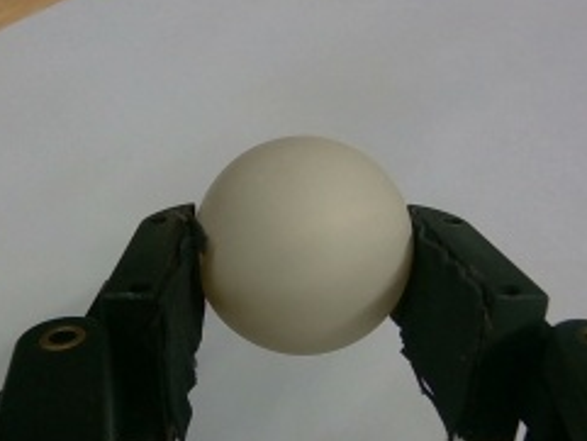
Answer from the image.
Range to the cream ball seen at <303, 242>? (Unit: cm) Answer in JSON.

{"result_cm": 8.3}

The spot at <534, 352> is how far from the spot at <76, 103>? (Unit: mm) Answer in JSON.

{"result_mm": 251}

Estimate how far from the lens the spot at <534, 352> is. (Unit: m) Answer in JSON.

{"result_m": 0.076}

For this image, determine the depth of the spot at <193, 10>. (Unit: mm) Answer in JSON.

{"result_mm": 304}

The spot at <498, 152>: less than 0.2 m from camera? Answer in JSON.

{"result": false}

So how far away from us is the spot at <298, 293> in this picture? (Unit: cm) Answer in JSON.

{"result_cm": 8.5}

